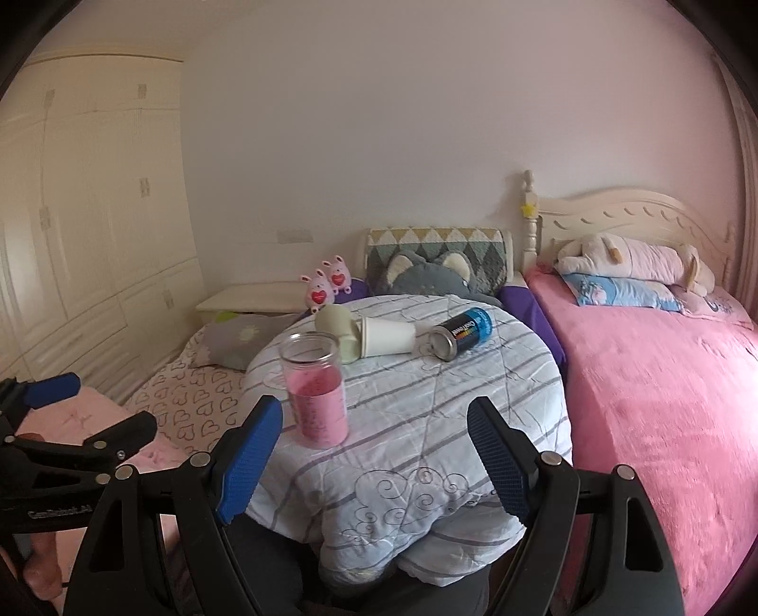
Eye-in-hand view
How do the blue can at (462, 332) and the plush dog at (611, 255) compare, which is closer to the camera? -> It looks like the blue can is nearer.
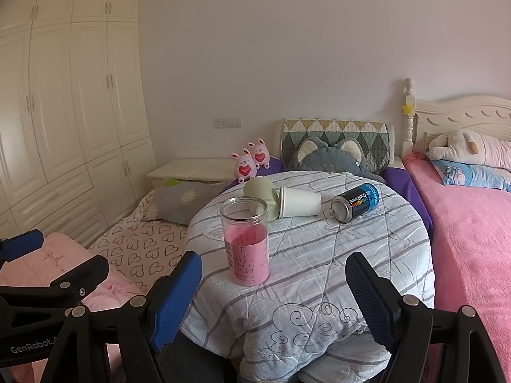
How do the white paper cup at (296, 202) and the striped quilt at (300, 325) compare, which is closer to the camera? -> It looks like the striped quilt is nearer.
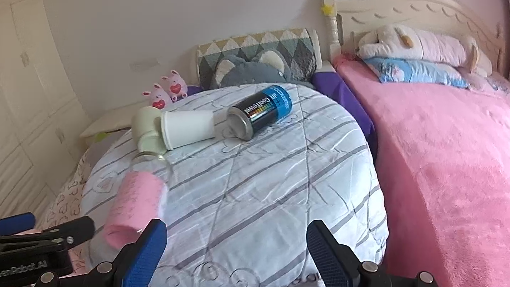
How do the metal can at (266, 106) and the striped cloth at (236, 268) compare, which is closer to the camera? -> It looks like the striped cloth is nearer.
